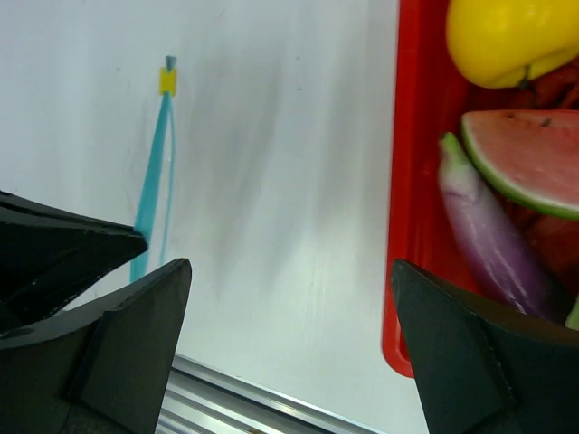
**Question:** Estimate how far from the lens point 219,104 is. No need to be exact.
**Answer:** 38 cm

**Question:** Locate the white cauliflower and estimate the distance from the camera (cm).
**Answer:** Not found

**Question:** Depth order question: does point 175,287 come after the eggplant going away from the camera?
**Answer:** No

**Question:** Where in the image do you see the red tray, and how far from the camera (in cm)?
**Answer:** 403,181, 23 cm

**Question:** In this photo, does point 98,414 lie less than 5 cm from the point the shot was taken from?
**Answer:** No

